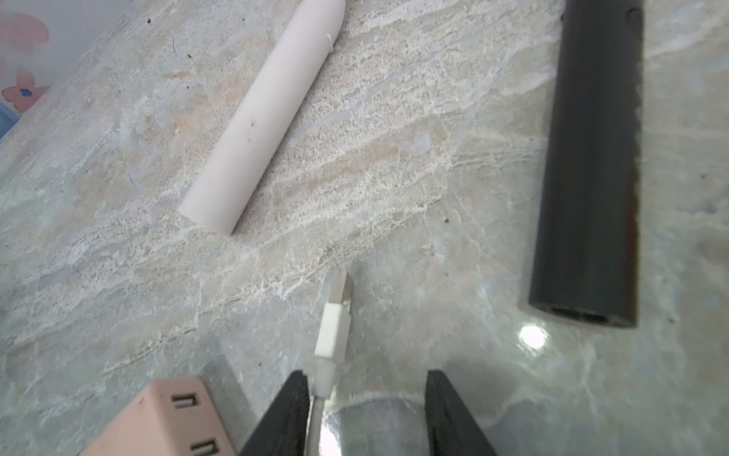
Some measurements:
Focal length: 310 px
In the actual world, point [203, 258] is how far from the pink adapter at [158, 430]?
=> About 3 in
Estimate the distance from the camera to the pink adapter at [158, 430].
=> About 4 in
For this photo, is the white toothbrush at [273, 102] or point [545, 108] closer to the camera?
=> Point [545, 108]
The black toothbrush at [593, 126] is it farther from camera than the marble table at [93, 269]?
=> No
distance from camera to point [404, 331]?
=> About 4 in
